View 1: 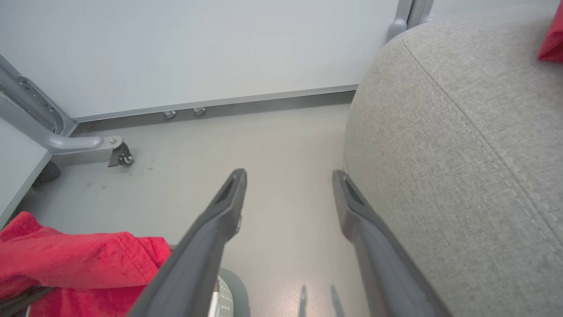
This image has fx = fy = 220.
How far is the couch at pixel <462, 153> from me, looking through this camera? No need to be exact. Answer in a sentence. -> As far as I can tell, the couch at pixel <462, 153> is 15 centimeters from the camera.
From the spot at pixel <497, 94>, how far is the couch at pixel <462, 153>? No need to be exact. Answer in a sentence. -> From the spot at pixel <497, 94> to the couch at pixel <462, 153> it is 5 centimeters.
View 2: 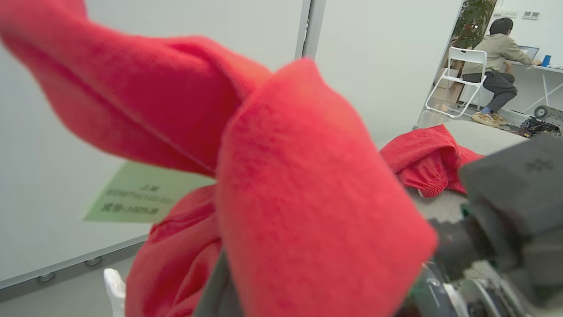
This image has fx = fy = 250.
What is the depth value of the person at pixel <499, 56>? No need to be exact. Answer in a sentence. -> The camera is separated from the person at pixel <499, 56> by 274 centimeters.
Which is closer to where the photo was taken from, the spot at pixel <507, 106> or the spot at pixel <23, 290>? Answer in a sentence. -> Between the spot at pixel <507, 106> and the spot at pixel <23, 290>, the lens is nearest to the spot at pixel <23, 290>.
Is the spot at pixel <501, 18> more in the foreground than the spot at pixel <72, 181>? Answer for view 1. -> yes
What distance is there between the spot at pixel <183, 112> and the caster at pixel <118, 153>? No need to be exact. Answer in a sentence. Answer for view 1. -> Between the spot at pixel <183, 112> and the caster at pixel <118, 153>, the distance is 24 centimeters.
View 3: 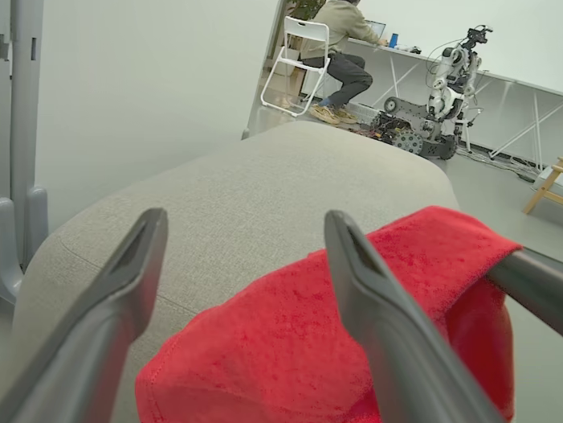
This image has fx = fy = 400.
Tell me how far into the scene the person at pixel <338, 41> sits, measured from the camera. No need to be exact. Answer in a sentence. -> As far as I can tell, the person at pixel <338, 41> is 334 centimeters from the camera.
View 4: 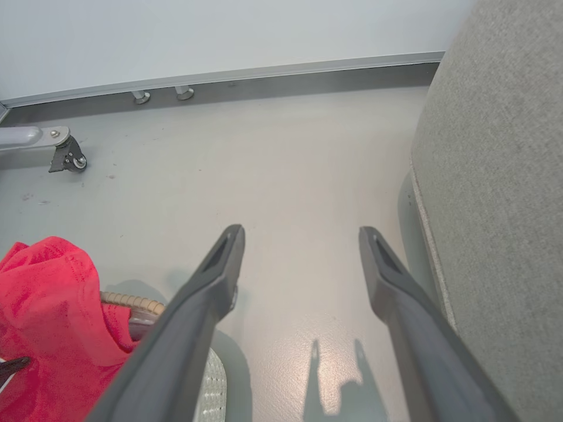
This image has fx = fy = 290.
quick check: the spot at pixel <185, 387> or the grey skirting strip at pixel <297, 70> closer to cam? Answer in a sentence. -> In this photo, of the spot at pixel <185, 387> and the grey skirting strip at pixel <297, 70>, the one closer to the camera is the spot at pixel <185, 387>.
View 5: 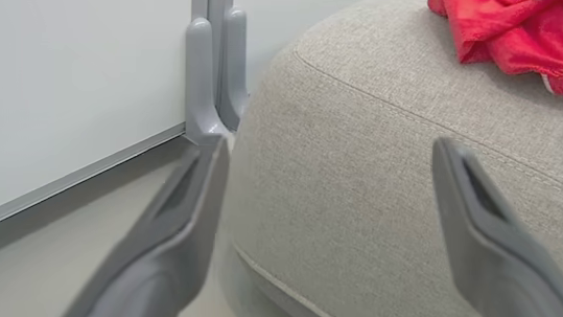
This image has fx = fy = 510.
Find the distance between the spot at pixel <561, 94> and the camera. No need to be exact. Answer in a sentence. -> The image puts the spot at pixel <561, 94> at a depth of 35 centimeters.
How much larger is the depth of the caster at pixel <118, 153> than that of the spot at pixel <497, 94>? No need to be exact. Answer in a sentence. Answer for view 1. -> Depth-wise, the caster at pixel <118, 153> exceeds the spot at pixel <497, 94> by 42 centimeters.
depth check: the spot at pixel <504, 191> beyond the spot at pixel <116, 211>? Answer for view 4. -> no
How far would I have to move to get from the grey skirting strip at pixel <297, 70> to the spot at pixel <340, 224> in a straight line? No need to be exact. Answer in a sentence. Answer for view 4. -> The distance from the grey skirting strip at pixel <297, 70> to the spot at pixel <340, 224> is 30 centimeters.
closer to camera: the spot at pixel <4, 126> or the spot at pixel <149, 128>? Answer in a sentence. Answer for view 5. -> In the depth comparison of the spot at pixel <4, 126> and the spot at pixel <149, 128>, the closer one is the spot at pixel <4, 126>.
